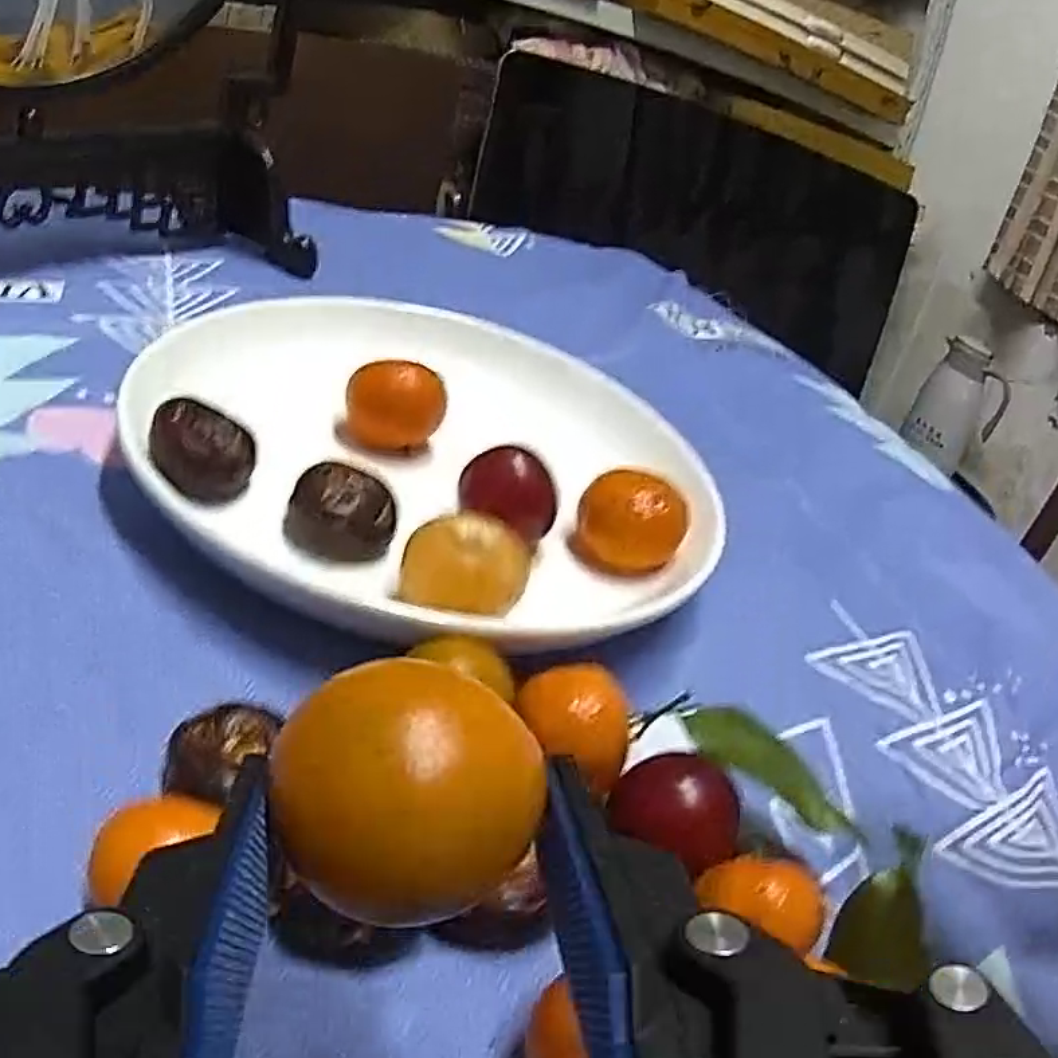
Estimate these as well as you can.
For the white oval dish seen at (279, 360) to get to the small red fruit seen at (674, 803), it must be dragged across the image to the right.
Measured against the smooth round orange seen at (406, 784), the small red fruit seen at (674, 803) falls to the right in the image.
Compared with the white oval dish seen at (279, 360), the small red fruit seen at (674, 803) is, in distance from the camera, closer.
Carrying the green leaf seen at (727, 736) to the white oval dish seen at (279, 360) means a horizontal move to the left in the frame.
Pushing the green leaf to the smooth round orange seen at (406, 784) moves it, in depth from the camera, closer
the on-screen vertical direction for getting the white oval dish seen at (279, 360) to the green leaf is down
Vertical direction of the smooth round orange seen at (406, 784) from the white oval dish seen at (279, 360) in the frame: down
